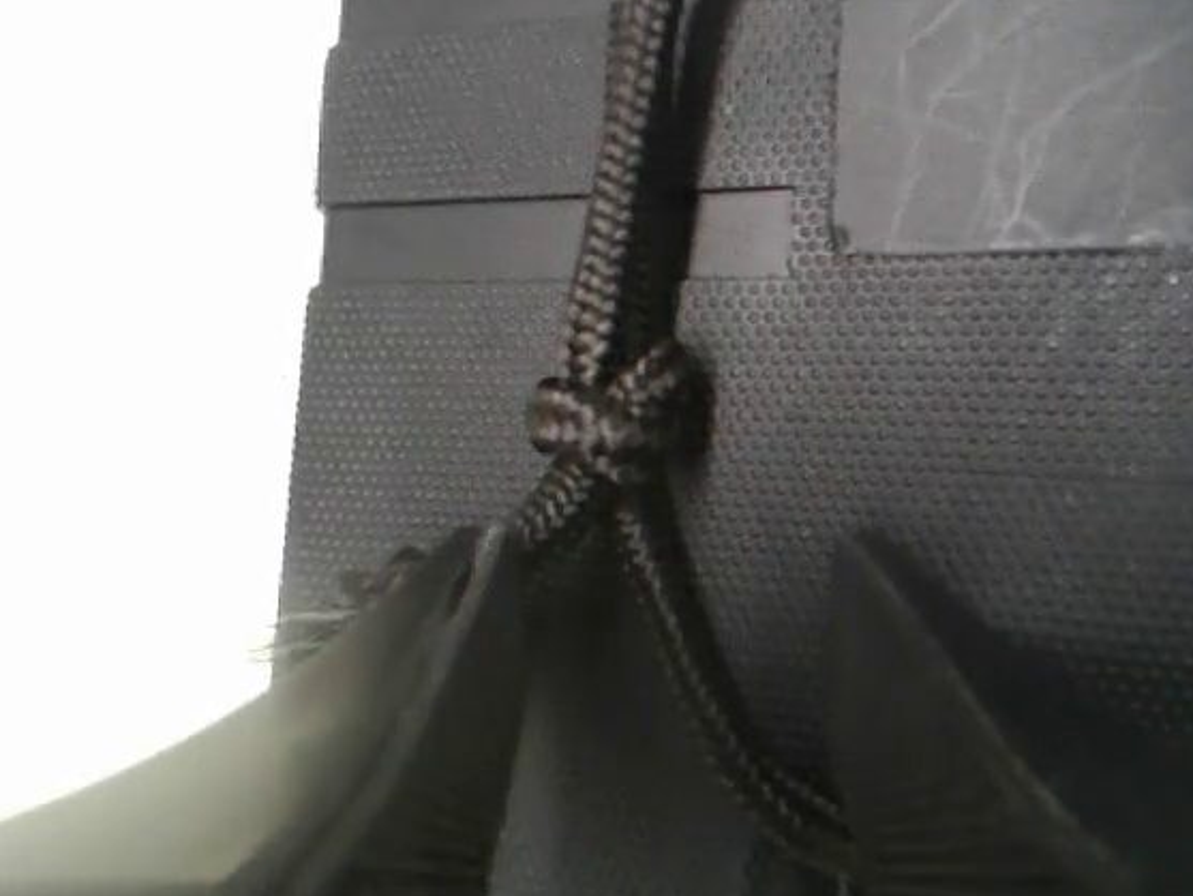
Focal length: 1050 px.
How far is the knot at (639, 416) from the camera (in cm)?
12.7
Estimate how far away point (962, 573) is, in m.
0.119
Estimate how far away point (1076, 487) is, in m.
0.115
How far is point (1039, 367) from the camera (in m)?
0.118
